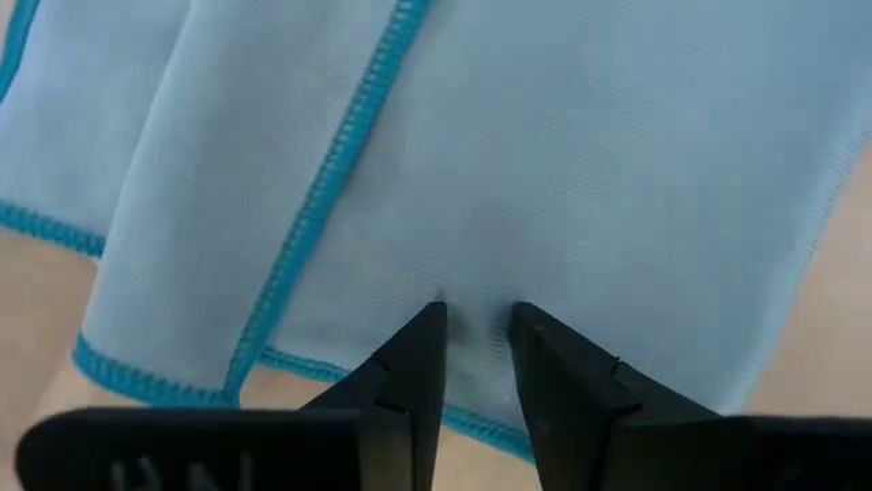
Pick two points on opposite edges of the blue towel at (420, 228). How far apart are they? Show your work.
Physical size ≈ 18.7 cm
Edges: (15, 228), (820, 228)
Size in the image = 820 - 15 = 805 px
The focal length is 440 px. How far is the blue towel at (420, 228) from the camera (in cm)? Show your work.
Distance from the camera = focal length · physical size / size in the image = 440 · 18.7 / 805 = 10.2 cm
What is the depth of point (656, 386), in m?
0.065
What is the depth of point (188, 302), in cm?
10.3
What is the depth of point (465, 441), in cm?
10.7
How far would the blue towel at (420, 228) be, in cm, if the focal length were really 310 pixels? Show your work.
Distance from the camera = focal length · physical size / size in the image = 310 · 18.7 / 805 = 7.2 cm
